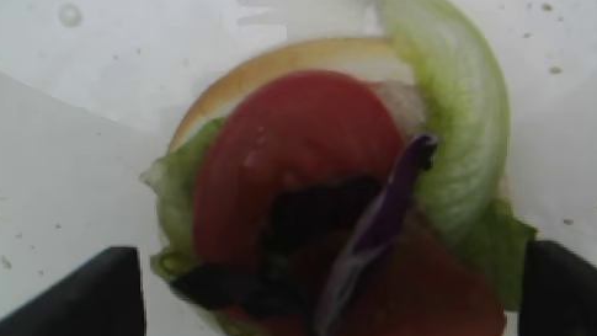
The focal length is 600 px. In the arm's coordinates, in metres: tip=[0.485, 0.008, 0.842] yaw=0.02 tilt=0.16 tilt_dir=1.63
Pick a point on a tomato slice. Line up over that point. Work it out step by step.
Tomato slice: pixel (312, 127)
Going straight down, the gripper lands at: (333, 276)
Offset right in the picture: about -0.004 m
Offset up in the picture: about 0.028 m
Picture right, in the arm's axes = (cos(yaw), sin(yaw)) = (cos(0.02), sin(0.02)) = (1.000, 0.020)
Picture up, in the arm's axes = (-sin(yaw), cos(yaw)) = (-0.020, 1.000)
Move = offset right * picture right + offset up * picture up = -0.004 * (1.000, 0.020) + 0.028 * (-0.020, 1.000) = (-0.005, 0.028) m
New position = tip + move = (0.485, 0.008) + (-0.005, 0.028) = (0.480, 0.036) m
Length of the move = sqrt((-0.005)^2 + 0.028^2) = 0.028 m
Lined up before the move (within 0.02 m)? 0.028 >= 0.02, so no
